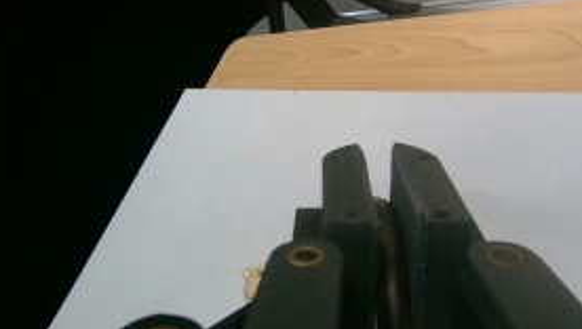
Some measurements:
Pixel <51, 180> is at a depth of 44 in.
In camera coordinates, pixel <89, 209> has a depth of 47 in.
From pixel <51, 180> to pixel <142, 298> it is 32 in.
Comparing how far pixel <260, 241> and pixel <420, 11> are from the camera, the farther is pixel <420, 11>.
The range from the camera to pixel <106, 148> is 48 in.
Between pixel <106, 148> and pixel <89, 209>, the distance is 6 in.
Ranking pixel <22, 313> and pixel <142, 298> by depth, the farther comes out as pixel <22, 313>.
